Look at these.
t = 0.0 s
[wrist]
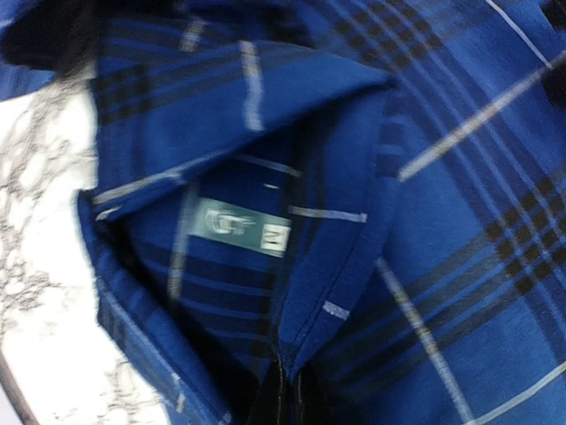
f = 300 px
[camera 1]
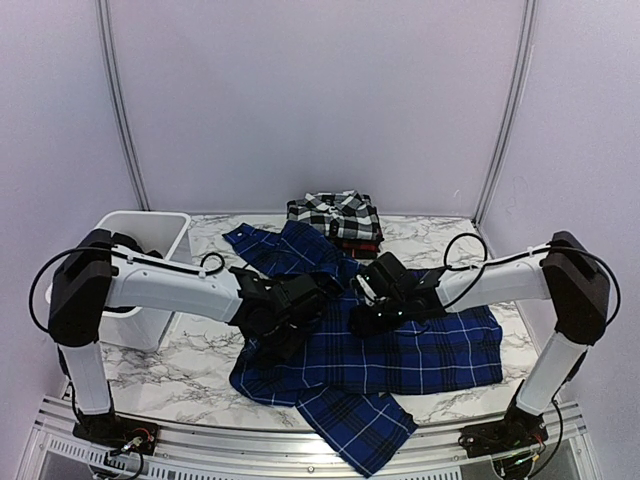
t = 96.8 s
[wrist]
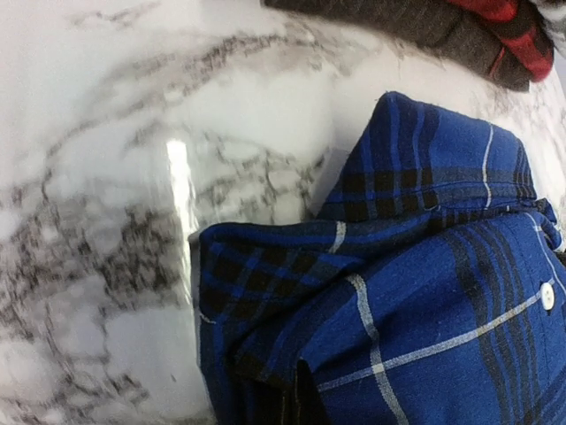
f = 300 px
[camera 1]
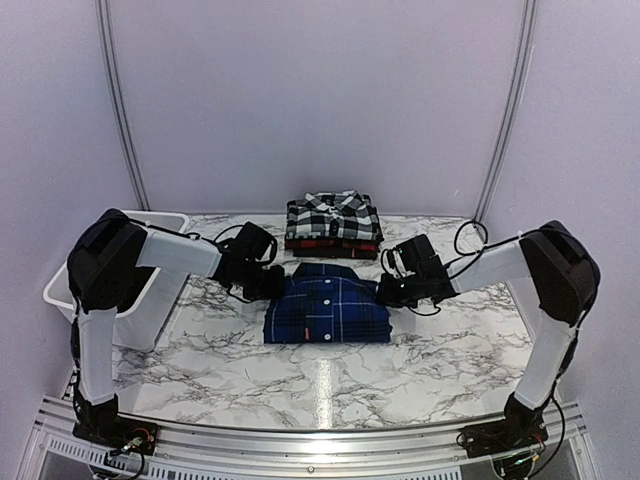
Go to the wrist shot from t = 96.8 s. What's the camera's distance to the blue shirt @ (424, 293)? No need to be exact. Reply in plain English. Around 10 centimetres.
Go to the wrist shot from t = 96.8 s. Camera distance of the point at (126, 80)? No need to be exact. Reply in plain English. Roughly 8 centimetres from the viewpoint.
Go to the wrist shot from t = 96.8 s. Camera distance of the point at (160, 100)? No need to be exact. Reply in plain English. 9 centimetres.
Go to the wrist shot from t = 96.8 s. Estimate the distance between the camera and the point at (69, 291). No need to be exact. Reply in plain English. Approximately 7 centimetres.
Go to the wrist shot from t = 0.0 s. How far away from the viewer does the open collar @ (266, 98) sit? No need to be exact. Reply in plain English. That's 10 centimetres.
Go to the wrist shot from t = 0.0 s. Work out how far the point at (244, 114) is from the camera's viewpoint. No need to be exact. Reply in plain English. I'd estimate 10 centimetres.
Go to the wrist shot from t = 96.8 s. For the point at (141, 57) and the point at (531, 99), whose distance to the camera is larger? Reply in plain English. It's the point at (531, 99).
